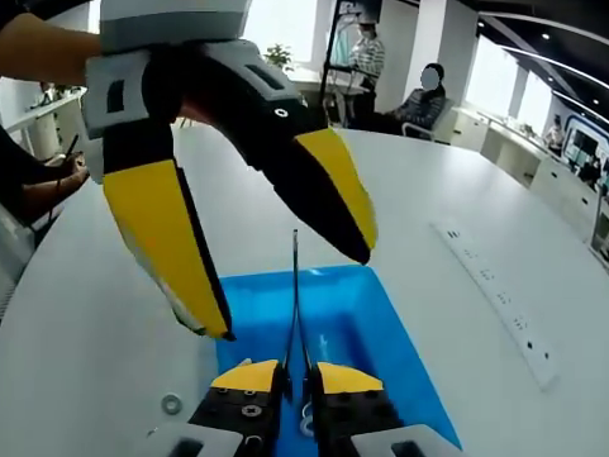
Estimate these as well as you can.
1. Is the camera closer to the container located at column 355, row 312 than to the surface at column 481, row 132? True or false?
True.
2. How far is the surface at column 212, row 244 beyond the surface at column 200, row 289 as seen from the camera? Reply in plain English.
8.7 inches farther.
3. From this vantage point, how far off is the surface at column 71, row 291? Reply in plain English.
7.6 inches, roughly.
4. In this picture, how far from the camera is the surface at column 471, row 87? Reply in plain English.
The depth is 138.6 inches.
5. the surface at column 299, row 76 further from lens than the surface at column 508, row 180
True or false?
True.
